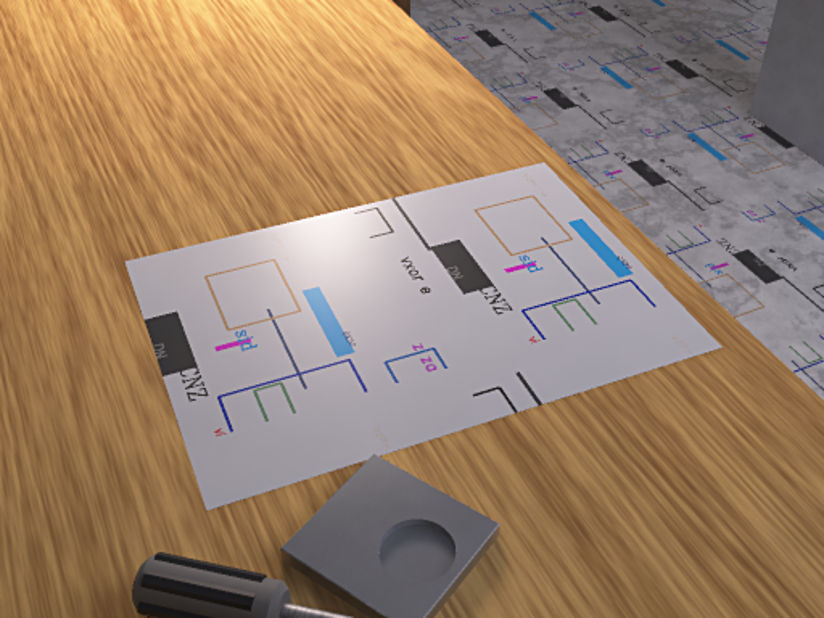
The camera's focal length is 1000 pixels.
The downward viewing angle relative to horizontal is 41 deg.
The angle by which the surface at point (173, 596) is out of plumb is 37 deg.
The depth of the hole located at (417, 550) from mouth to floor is 0.4cm.
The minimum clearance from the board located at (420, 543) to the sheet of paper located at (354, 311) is 0.4cm.
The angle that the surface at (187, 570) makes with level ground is 7 deg.
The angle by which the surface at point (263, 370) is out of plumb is 90 deg.
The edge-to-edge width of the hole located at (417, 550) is 3.5cm.
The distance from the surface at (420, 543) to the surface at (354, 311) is 17.2cm.
